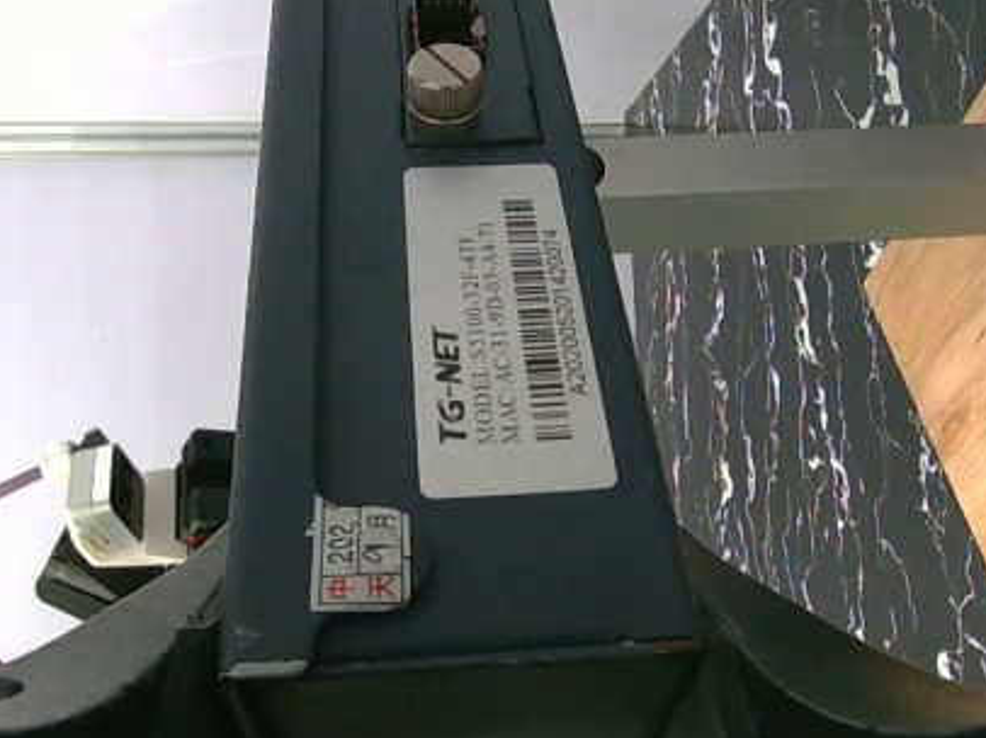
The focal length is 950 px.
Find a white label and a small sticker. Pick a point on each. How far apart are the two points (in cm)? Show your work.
White label: pixel (511, 409), depth ~ 10.0 cm
Small sticker: pixel (358, 542), depth ~ 8.9 cm
Difference in the image plane ~ 1.9 cm
Depth difference = 10.0 - 8.9 = 1.1 cm
Total distance = sqrt(difference in the image plane**2 + depth difference**2) = sqrt(1.9**2 + 1.1**2) = 2.2 cm
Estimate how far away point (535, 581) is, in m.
0.09
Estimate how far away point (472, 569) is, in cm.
8.8
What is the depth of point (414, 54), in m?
0.14
